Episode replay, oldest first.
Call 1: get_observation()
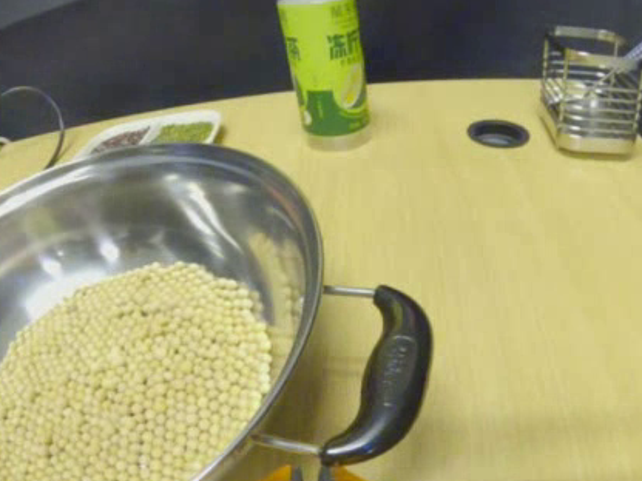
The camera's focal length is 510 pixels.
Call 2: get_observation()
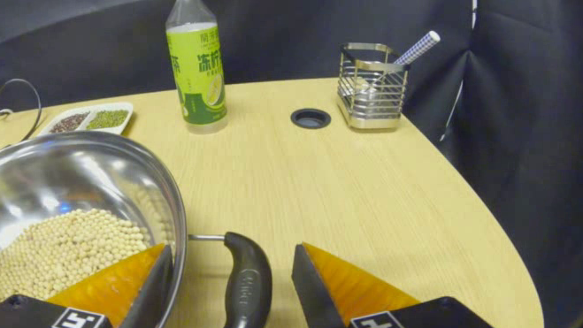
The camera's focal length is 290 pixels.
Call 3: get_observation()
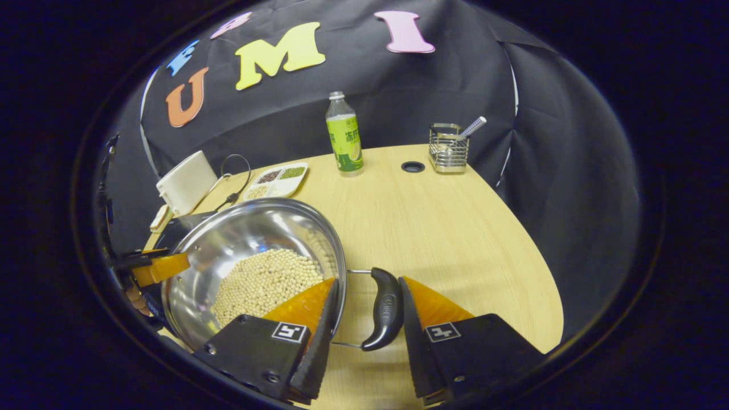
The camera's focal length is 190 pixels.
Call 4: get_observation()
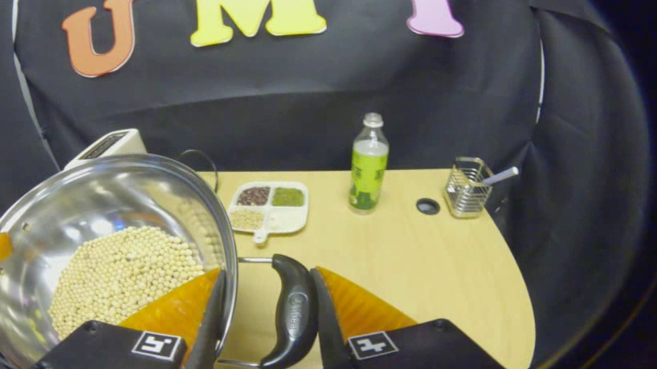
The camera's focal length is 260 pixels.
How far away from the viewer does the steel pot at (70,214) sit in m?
0.163 m
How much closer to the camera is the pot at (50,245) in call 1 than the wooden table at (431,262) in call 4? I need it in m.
0.117 m
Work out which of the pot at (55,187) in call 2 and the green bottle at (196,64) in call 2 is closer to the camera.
the pot
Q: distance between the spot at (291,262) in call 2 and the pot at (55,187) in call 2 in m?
0.229 m
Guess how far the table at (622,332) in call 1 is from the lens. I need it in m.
0.225 m
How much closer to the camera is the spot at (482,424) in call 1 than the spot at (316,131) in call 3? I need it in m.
0.387 m
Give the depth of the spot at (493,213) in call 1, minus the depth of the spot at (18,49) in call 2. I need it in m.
-0.059 m
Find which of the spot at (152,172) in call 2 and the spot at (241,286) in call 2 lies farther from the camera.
the spot at (152,172) in call 2
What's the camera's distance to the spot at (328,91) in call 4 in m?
0.640 m
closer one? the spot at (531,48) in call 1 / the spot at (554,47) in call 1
the spot at (554,47) in call 1
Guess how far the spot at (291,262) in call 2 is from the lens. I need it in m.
0.205 m
